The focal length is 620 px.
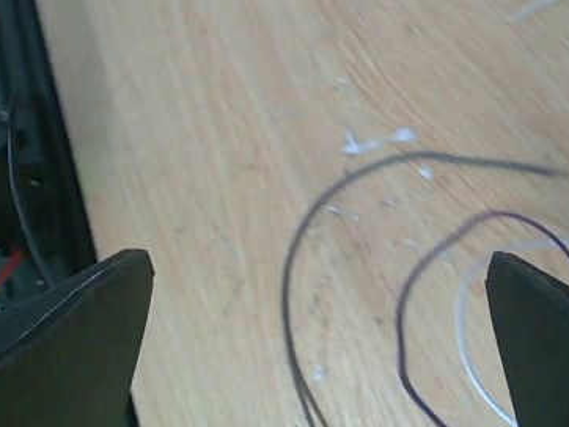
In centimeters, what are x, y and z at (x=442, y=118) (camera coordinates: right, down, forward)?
(7.6, -4.6, 29.0)

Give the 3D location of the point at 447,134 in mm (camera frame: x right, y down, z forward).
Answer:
(77, -38, 286)

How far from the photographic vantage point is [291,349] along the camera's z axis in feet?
1.00

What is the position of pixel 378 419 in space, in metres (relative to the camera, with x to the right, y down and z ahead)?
(0.041, 0.090, 0.270)

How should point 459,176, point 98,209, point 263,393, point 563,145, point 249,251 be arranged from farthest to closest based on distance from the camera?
point 98,209 → point 249,251 → point 263,393 → point 459,176 → point 563,145

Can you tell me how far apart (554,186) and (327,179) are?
0.375 ft

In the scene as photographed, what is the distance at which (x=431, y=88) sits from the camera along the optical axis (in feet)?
0.98

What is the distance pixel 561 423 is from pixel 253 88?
0.30 m

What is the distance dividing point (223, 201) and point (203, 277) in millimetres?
44

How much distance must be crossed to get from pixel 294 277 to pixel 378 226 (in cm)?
5.2

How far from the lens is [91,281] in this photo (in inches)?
4.79

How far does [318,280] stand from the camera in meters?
0.31

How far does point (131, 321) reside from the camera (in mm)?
138

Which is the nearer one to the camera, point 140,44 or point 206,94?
point 206,94

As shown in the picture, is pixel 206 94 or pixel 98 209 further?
pixel 98 209

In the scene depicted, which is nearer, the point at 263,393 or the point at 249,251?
the point at 263,393

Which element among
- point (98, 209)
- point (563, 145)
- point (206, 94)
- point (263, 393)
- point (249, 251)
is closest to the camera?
point (563, 145)

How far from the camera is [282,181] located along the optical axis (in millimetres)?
337

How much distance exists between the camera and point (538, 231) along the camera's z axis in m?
0.25

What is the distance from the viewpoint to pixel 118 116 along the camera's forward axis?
17.34 inches

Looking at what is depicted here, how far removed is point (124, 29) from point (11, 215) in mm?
158

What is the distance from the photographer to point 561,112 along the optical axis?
256mm

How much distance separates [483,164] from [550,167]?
3.0 centimetres
